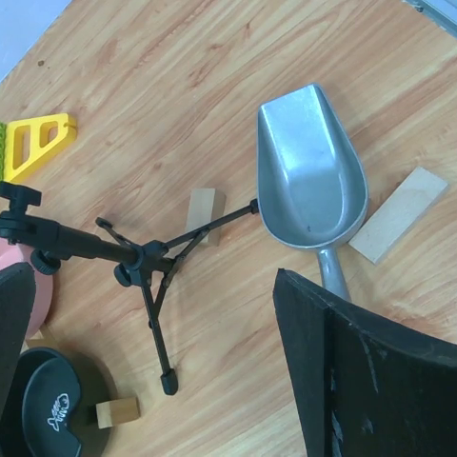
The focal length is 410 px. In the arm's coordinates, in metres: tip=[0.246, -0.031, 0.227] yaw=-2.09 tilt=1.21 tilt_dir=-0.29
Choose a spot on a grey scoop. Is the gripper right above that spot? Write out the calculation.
Grey scoop: at (311, 181)
Going straight down, the gripper lands at: (304, 310)
Gap right in the image ≈ 0.017 m
Gap up in the image ≈ 0.104 m
Image right, in the arm's axes = (cos(yaw), sin(yaw)) = (cos(-2.09), sin(-2.09)) = (-0.496, -0.868)
Image up, in the arm's axes = (-sin(yaw), cos(yaw)) = (0.868, -0.496)
Move = gap right × image right + gap up × image up = 0.017 × (-0.496, -0.868) + 0.104 × (0.868, -0.496) = (0.082, -0.066) m
Goal = tip + move = (0.246, -0.031) + (0.082, -0.066) = (0.328, -0.097) m
Distance to move = √(0.082² + (-0.066)²) = 0.105 m
Lined up (within 0.02 m)? 0.105 ≥ 0.02, so no
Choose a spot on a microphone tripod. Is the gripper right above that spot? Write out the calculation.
Microphone tripod: at (149, 263)
Going straight down, the gripper lands at: (304, 310)
Gap right in the image ≈ -0.113 m
Gap up in the image ≈ 0.040 m
Image right, in the arm's axes = (cos(yaw), sin(yaw)) = (cos(-2.09), sin(-2.09)) = (-0.496, -0.868)
Image up, in the arm's axes = (-sin(yaw), cos(yaw)) = (0.868, -0.496)
Move = gap right × image right + gap up × image up = -0.113 × (-0.496, -0.868) + 0.040 × (0.868, -0.496) = (0.091, 0.078) m
Goal = tip + move = (0.246, -0.031) + (0.091, 0.078) = (0.337, 0.047) m
Distance to move = √(0.091² + 0.078²) = 0.120 m
Lined up (within 0.02 m)? 0.120 ≥ 0.02, so no
